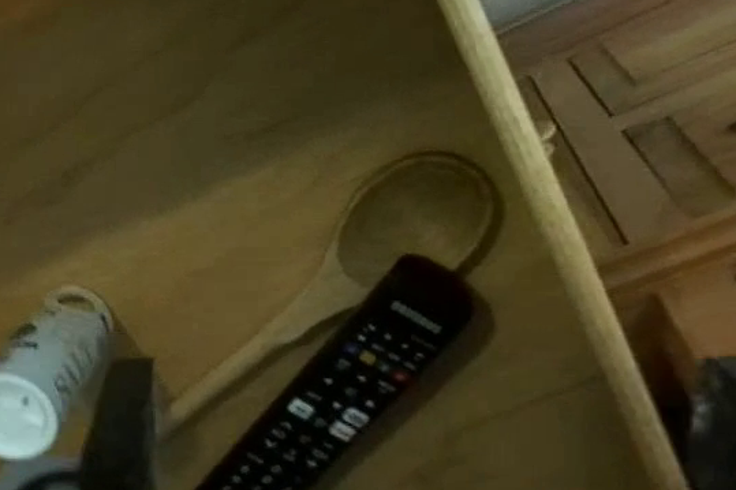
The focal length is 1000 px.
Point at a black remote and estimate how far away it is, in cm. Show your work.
Pixel: (403, 328)
Opposite edges: (304, 368), (371, 428)
Span in the image = sqrt((371 - 304)^2 + (428 - 368)^2) = 90 px
Actual span: about 4.3 cm
Distance from the camera = focal length * actual span / span in the image = 1000 * 4.3 / 90 = 47.8 cm
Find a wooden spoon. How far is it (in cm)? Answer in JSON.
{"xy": [421, 212], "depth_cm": 44.4}
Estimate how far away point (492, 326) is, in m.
0.465
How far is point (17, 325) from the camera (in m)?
0.505
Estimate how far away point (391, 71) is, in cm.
42.1
